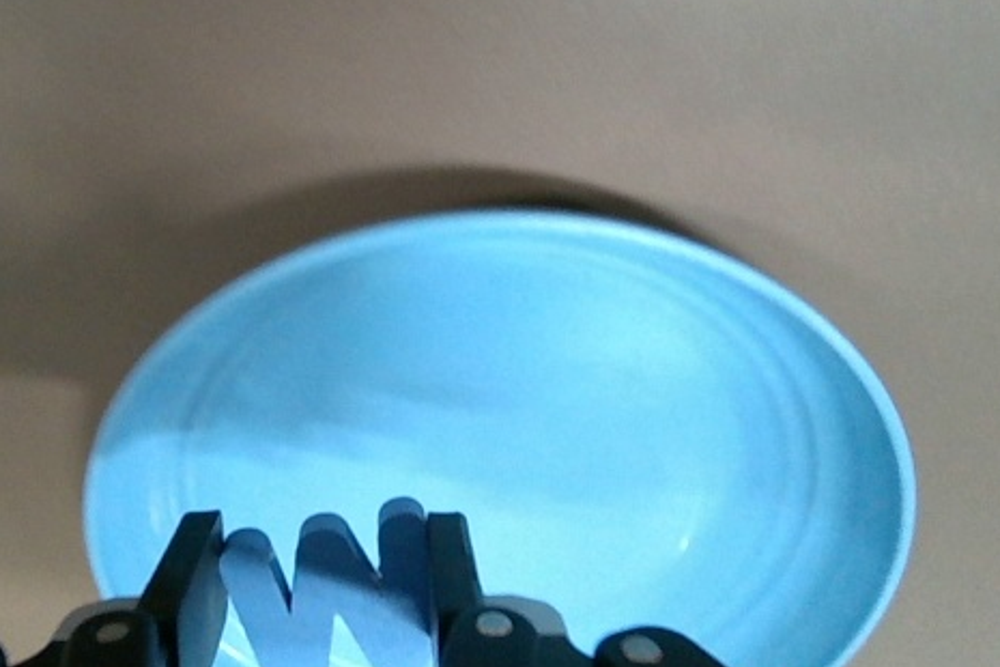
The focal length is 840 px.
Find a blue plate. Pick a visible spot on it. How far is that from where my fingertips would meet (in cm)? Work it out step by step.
Where the fingertips would meet: pixel (324, 551), depth: about 16.4 cm
Blue plate: pixel (663, 444), depth: about 20.8 cm
Ahead = object depth - fingertip depth = 20.8 - 16.4 = 4.4 cm
Right of the fingertips: about 8.2 cm
Down from the fingertips: about -1.1 cm
Distance = sqrt(ahead^2 + right^2 + down^2) = sqrt(4.4^2 + 8.2^2 + (-1.1)^2) = 9.4 cm
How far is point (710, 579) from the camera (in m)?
0.228
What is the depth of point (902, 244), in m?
0.182
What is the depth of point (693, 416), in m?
0.204
